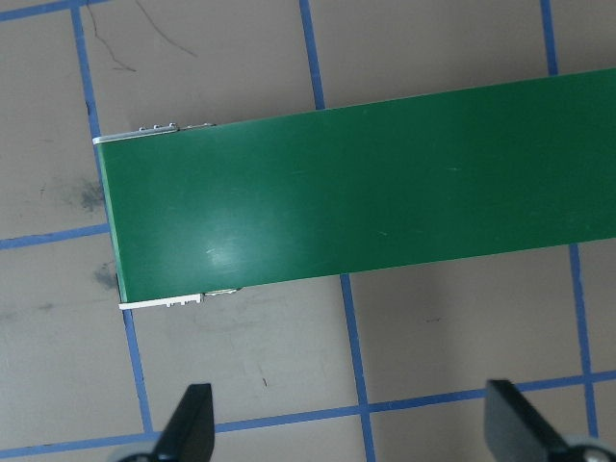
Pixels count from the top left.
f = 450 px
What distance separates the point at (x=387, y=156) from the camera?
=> Roughly 403 mm from the viewpoint.
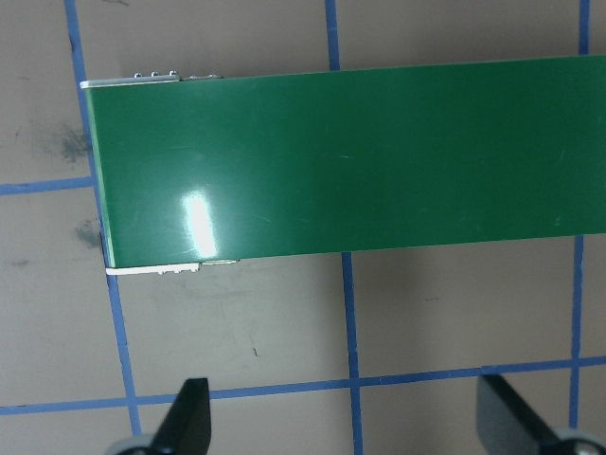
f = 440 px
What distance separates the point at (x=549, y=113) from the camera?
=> Roughly 369 mm from the viewpoint.
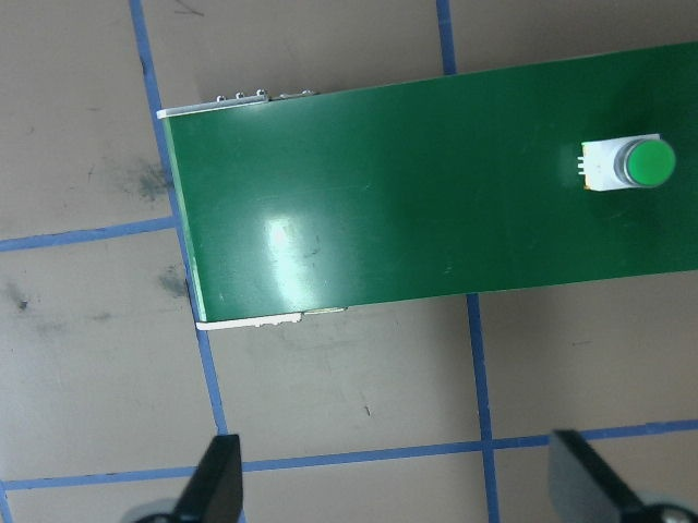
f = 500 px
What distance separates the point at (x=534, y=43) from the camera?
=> Roughly 389 mm from the viewpoint.
